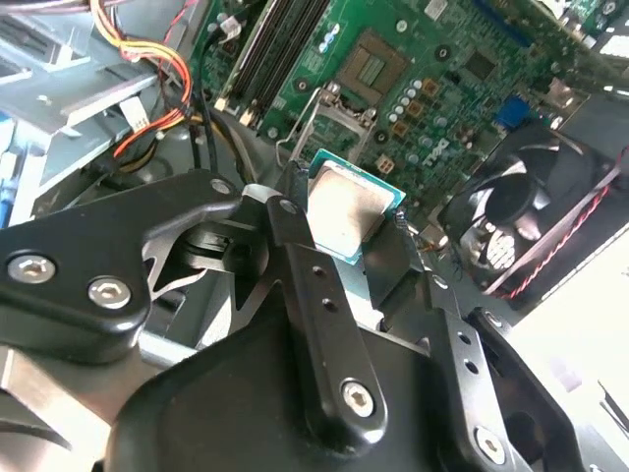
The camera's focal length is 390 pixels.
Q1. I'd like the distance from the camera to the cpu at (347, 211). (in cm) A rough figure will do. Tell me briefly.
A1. Seen from the camera, the cpu at (347, 211) lies at a depth of 15 centimetres.

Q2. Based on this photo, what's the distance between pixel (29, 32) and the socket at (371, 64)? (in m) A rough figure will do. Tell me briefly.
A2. The distance from pixel (29, 32) to the socket at (371, 64) is 0.25 metres.

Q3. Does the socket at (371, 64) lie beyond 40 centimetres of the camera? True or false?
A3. false

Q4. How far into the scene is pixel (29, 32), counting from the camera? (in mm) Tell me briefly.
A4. From where the picture was taken, pixel (29, 32) is about 275 millimetres away.

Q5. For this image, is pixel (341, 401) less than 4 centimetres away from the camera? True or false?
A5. false

